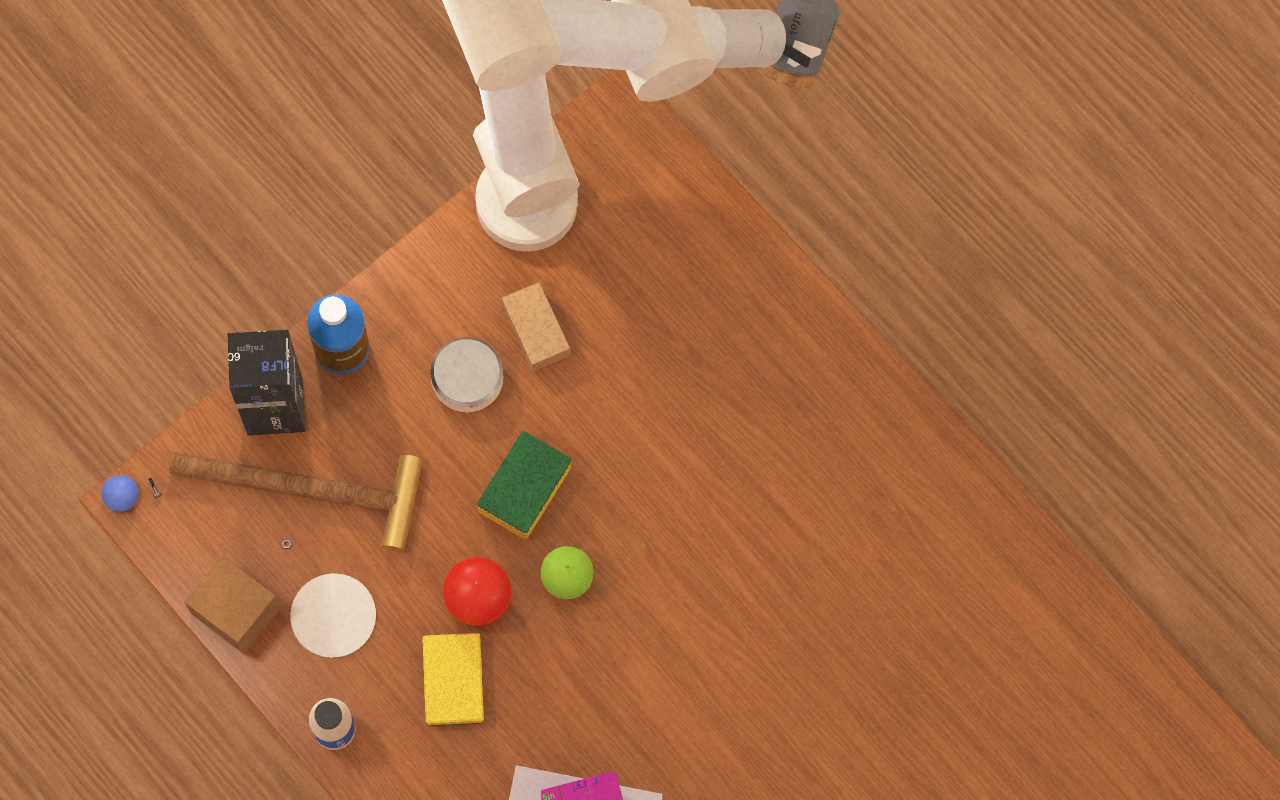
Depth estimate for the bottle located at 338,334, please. 3.21 m
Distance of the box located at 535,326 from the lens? 3.32 m
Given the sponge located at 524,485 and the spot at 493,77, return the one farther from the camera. the sponge located at 524,485
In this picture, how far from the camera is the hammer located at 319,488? 3.27 m
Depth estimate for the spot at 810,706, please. 3.24 m
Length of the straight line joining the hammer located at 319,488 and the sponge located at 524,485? 0.24 m
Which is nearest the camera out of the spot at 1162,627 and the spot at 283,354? the spot at 283,354
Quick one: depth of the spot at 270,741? 3.85 m
